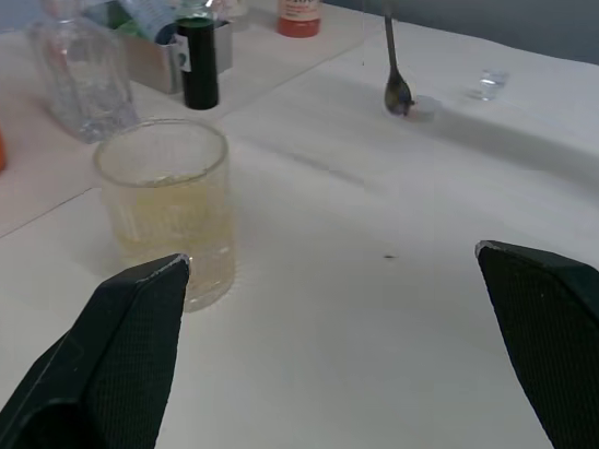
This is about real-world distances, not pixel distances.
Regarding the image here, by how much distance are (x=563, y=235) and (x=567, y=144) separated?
15.2 centimetres

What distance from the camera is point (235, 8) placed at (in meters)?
0.600

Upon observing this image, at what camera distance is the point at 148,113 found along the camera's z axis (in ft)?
1.468

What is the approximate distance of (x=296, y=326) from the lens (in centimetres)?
25.5

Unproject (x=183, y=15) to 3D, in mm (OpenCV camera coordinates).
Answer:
(-110, -197, 406)

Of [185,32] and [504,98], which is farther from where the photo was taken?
[504,98]

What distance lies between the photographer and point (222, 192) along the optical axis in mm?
238

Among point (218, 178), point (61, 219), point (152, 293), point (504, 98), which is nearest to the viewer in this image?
point (152, 293)

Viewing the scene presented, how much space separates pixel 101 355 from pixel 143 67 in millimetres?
463

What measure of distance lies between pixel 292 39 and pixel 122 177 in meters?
0.476

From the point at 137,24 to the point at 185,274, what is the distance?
497mm

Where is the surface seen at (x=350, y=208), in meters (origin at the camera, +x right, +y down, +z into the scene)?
(0.039, -0.013, 0.341)

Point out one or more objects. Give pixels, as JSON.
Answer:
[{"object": "glass", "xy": [168, 208]}]

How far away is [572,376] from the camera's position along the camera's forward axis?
0.229 feet

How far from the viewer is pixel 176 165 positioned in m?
0.237

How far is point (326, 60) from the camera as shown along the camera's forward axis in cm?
56.9

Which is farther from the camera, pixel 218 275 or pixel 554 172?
pixel 554 172

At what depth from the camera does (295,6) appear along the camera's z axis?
59.8 centimetres
